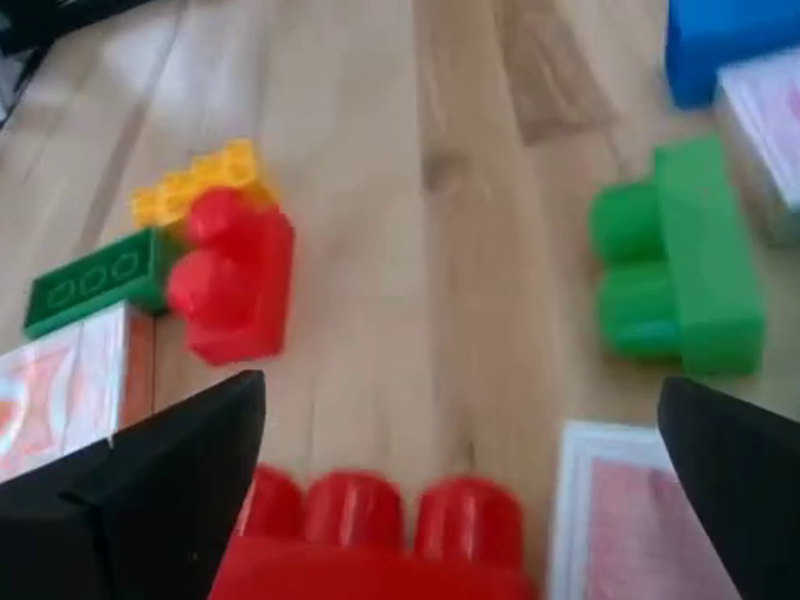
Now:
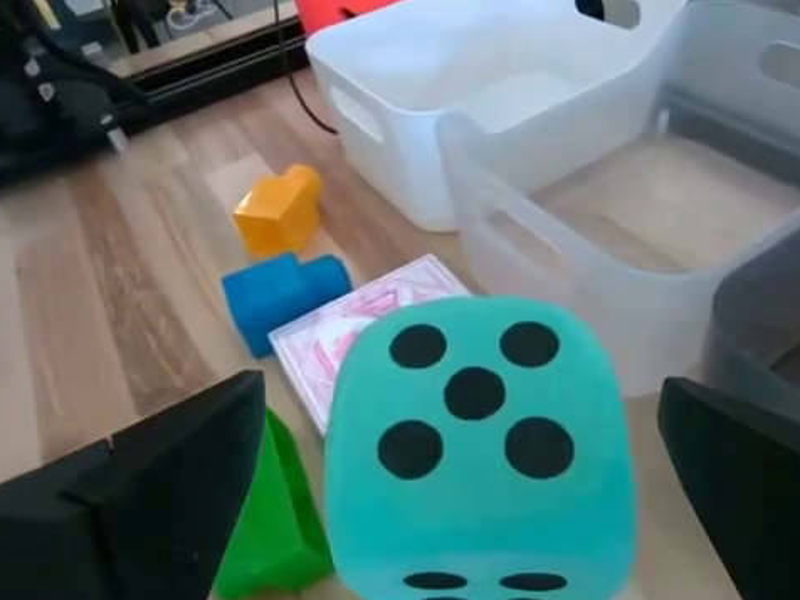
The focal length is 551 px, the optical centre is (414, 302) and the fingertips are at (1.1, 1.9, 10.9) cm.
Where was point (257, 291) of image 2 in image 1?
[714, 11]
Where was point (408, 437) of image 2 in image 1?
out of view
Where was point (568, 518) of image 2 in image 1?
out of view
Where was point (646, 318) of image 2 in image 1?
out of view
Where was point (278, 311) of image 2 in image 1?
[735, 46]
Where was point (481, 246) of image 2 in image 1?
out of view
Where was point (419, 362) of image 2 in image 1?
out of view
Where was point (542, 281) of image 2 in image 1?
out of view
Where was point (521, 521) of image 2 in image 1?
out of view
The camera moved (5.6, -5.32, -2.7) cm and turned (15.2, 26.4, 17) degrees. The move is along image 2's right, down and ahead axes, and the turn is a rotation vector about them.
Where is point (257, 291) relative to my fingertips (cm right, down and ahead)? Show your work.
Match in image 1: (714, 11)
Lens distortion: small
With the camera's turn undone = (714, 11) rotated by (-15.2, -26.4, -17) degrees = (365, 170)
Parallax in y = 170 - 291 = -121 px
Pixels from centre = 170 - 302 = -132 px
Depth = (focal length × move down - pixels from centre × move ahead) / parallax = (551 × (-5.32) - (-132) × (-2.7)) / (-121) = (-2931.32 - 356.4) / (-121) = -3287.72 / (-121) = 27.2 cm
Right of the camera = (x - centre x) × depth / focal length = (257 - 414) × 27.2 / 551 = -7.8 cm
Down from the camera = (y - centre y) × depth / focal length = (291 - 302) × 27.2 / 551 = -0.5 cm
From the fingertips = (right, down, depth) - fingertips = (-7.8, -0.5, 27.2) - (1.1, 1.9, 10.9) = (-8.9, -2.4, 16.3) cm
Between the fingers? no
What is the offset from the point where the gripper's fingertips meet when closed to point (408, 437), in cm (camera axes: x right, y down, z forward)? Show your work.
Match in image 1: out of view, so can't triangulate
Estimated depth ≈ 14.1 cm
Right of the camera = (x - centre x) × depth / focal length = (408 - 414) × 14.1 / 551 = -0.2 cm
Down from the camera = (y - centre y) × depth / focal length = (437 - 302) × 14.1 / 551 = 3.5 cm
From the fingertips = (right, down, depth) - fingertips = (-0.2, 3.5, 14.1) - (1.1, 1.9, 10.9) = (-1.3, 1.6, 3.2) cm
Between the fingers? no
